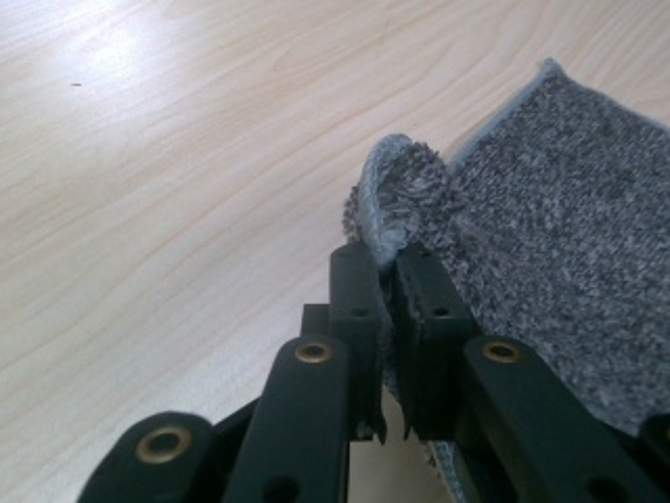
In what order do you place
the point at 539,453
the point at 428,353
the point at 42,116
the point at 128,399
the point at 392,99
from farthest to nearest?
the point at 392,99
the point at 42,116
the point at 128,399
the point at 428,353
the point at 539,453

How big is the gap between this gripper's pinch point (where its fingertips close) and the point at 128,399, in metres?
0.102

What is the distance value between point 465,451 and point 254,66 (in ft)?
0.746

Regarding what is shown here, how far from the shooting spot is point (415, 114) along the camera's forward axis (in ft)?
0.818

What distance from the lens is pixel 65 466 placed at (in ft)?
0.474

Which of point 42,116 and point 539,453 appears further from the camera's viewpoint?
point 42,116

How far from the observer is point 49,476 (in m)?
0.142

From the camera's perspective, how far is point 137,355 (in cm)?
16.5

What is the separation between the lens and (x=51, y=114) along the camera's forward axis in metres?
0.210

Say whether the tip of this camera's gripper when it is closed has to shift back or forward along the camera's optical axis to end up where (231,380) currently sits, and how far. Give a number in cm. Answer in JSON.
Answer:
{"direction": "forward", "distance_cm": 5.2}

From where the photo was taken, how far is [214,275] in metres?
0.185

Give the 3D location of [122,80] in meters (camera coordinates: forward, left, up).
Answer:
(0.227, 0.107, 0.086)

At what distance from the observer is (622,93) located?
0.956ft

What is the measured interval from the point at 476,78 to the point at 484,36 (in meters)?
0.044

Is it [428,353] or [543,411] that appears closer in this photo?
[543,411]

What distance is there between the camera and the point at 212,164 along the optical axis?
211mm

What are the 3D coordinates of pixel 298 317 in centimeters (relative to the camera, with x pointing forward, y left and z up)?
(18.2, 1.5, -2.6)

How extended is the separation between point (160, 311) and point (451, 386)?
12.8 centimetres

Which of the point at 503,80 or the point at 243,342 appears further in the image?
the point at 503,80

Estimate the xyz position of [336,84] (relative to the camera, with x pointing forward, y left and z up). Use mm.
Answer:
(250, -1, 92)

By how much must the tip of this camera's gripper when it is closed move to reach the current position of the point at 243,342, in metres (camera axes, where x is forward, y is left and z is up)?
(0.060, 0.044, -0.027)

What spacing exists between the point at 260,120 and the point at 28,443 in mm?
165

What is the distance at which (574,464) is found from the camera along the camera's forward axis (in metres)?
0.050

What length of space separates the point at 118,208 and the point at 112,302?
43 mm

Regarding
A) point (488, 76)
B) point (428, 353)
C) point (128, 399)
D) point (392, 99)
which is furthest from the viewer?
point (488, 76)

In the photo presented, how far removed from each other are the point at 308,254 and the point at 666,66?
0.302 meters

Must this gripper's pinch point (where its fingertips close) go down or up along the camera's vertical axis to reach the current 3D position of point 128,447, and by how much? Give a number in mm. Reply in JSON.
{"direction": "down", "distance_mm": 17}
